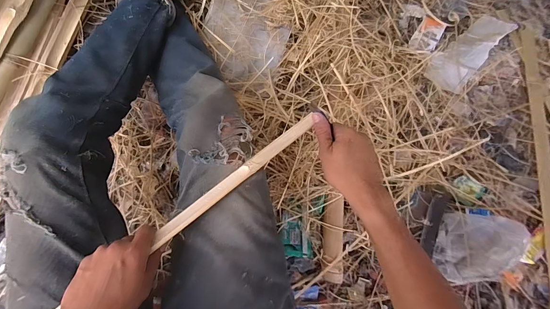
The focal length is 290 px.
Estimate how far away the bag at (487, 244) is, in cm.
64.8
